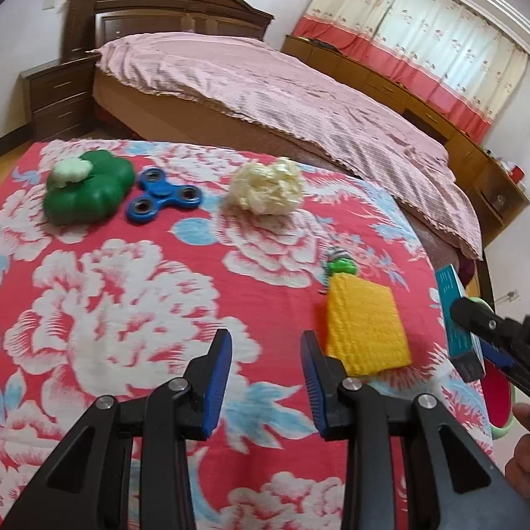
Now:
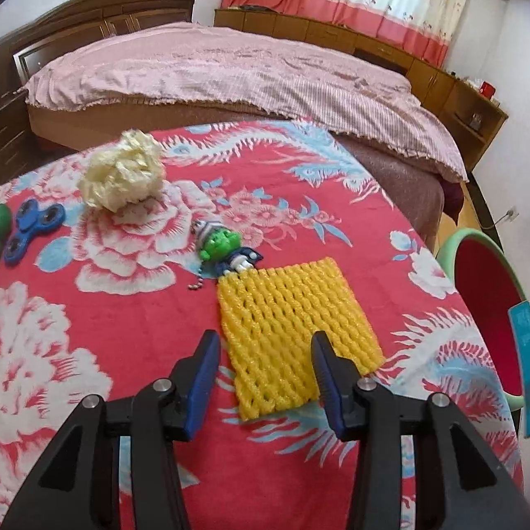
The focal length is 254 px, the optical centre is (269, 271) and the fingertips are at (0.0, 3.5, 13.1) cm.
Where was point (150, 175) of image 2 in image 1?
[299, 200]
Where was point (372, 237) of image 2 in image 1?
[420, 288]
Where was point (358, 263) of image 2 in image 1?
[411, 303]
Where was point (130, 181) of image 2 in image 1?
[287, 199]
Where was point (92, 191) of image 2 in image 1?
[247, 192]
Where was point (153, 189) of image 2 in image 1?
[290, 210]
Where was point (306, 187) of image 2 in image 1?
[383, 242]
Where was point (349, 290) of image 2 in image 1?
[402, 319]
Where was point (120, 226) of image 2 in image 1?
[259, 229]
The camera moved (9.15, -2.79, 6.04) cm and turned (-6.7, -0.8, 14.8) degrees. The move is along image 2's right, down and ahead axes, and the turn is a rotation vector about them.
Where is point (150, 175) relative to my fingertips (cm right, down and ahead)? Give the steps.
In image 1: (299, 200)
Lens distortion: too large to triangulate
Depth ~ 15.1 cm
Right of the camera ~ -8.1 cm
Down from the camera ~ -6.6 cm
From the fingertips = (right, down, depth) - fingertips = (-8.1, -6.6, 15.1) - (0.0, 3.5, 13.1) = (-8.1, -10.1, 2.0) cm
Would the fingertips close on that exact spot? no
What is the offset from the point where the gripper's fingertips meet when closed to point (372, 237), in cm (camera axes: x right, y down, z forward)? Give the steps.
In image 1: (420, 288)
Lens distortion: too large to triangulate
Depth ~ 19.5 cm
Right of the camera ~ 8.5 cm
Down from the camera ~ -2.8 cm
From the fingertips = (right, down, depth) - fingertips = (8.5, -2.8, 19.5) - (0.0, 3.5, 13.1) = (8.5, -6.3, 6.4) cm
Would the fingertips close on that exact spot? no
